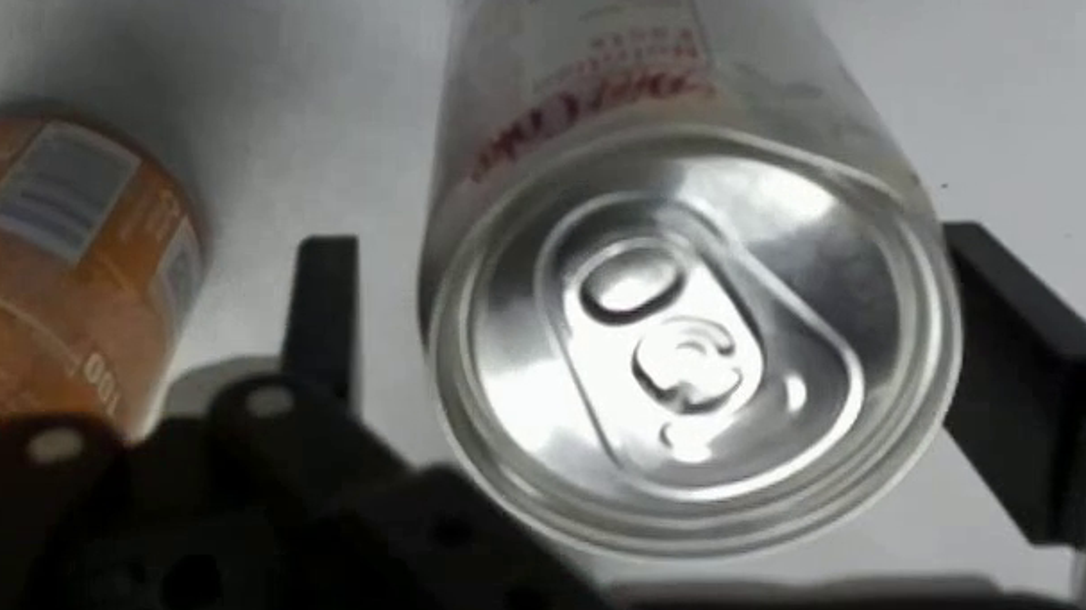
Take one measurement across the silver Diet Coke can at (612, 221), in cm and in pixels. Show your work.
True span ≈ 5.2 cm
Edge pixels: (418, 273), (897, 146)
Apparent span = √((897 - 418)² + (273 - 146)²) = 496 px
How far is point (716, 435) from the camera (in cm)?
14.2
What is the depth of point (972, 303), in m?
0.144
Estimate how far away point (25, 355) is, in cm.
18.2
